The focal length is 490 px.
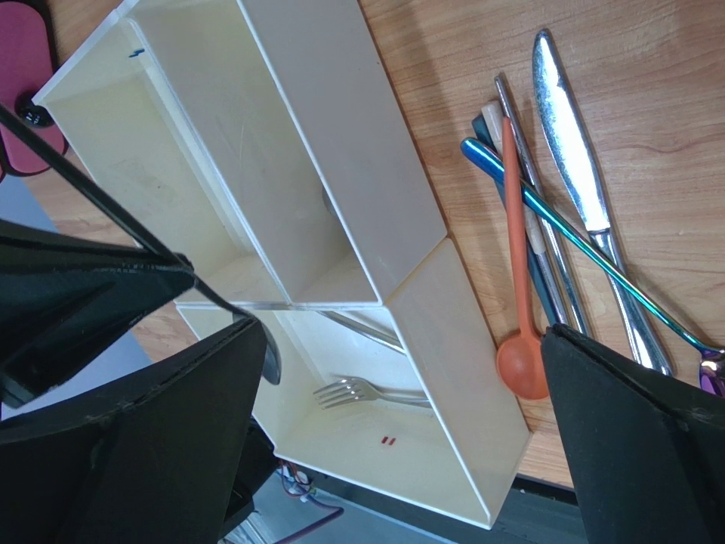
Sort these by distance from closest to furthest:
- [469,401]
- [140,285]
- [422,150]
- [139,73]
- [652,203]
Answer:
[652,203] < [140,285] < [422,150] < [469,401] < [139,73]

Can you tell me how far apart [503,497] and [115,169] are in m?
0.343

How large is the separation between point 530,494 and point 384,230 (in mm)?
274

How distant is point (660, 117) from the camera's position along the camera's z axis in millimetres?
183

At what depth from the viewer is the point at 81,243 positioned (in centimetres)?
21.7

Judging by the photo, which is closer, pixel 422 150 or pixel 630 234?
pixel 630 234

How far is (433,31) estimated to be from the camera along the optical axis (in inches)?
8.71

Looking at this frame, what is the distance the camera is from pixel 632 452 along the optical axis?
0.085m

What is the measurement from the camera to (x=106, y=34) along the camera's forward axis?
24.4 centimetres

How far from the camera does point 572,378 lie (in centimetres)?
11.7

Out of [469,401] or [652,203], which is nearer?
[652,203]

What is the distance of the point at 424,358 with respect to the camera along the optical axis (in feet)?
0.823

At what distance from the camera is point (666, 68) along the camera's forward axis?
6.82 inches

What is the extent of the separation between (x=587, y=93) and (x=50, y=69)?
1.452 ft

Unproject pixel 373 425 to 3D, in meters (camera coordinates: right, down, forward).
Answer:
(0.010, 0.131, 0.417)

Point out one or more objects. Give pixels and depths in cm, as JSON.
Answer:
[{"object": "silver knife", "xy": [578, 159], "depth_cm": 20.9}, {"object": "orange spoon", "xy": [517, 351], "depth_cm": 28.9}]

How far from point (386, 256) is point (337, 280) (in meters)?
0.056

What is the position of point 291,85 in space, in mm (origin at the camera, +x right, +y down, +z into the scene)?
(-28, -76, 202)
